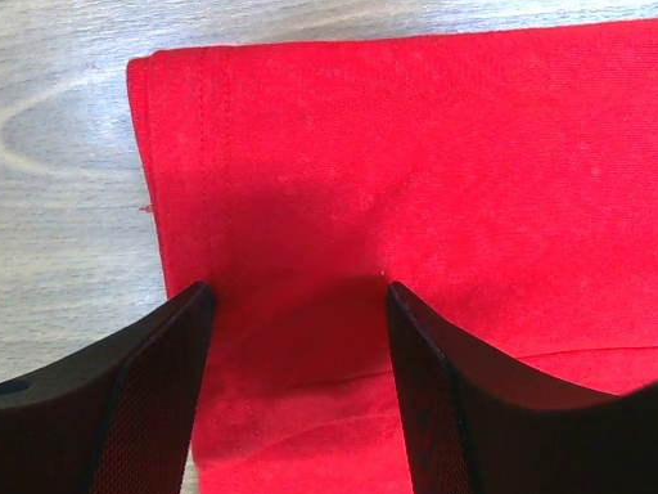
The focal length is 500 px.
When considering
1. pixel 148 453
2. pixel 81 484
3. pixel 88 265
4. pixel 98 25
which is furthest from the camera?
pixel 88 265

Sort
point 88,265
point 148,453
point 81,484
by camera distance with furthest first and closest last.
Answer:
point 88,265 → point 148,453 → point 81,484

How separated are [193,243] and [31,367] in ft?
0.232

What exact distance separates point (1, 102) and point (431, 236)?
126 mm

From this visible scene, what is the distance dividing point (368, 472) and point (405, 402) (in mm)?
70

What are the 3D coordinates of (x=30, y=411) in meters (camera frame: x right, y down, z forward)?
(-0.034, 0.019, 0.057)

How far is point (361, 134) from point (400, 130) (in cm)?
1.1

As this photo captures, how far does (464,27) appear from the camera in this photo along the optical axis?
5.31 inches

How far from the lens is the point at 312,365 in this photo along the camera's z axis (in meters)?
0.157

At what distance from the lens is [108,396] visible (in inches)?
3.04

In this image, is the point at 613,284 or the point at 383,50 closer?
the point at 383,50

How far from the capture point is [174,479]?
0.363 ft

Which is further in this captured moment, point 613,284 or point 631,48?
point 613,284

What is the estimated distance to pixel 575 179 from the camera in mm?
144

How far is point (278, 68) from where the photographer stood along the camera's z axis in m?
0.130

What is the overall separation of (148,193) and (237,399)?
68 millimetres

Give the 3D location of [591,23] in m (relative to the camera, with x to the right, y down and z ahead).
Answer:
(0.072, -0.061, 0.136)

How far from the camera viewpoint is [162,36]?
0.131 m

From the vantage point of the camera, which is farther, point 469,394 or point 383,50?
point 383,50

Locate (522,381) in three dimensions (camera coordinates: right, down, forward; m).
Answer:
(0.029, 0.020, 0.077)

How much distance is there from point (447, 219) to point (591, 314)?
2.23 inches

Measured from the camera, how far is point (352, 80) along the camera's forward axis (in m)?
0.131

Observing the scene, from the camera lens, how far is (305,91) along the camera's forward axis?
131 millimetres
